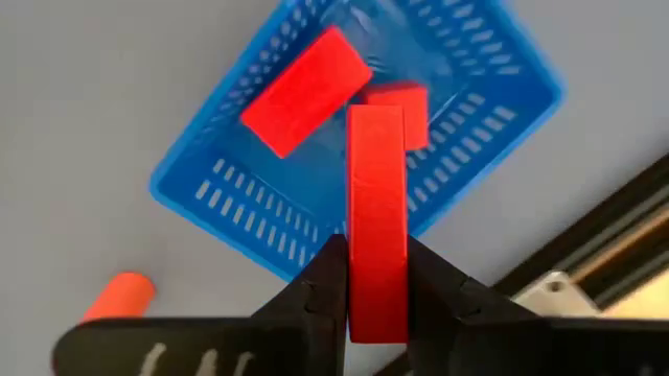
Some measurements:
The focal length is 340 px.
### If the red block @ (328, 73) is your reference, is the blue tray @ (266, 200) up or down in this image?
down

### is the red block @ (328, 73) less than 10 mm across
No

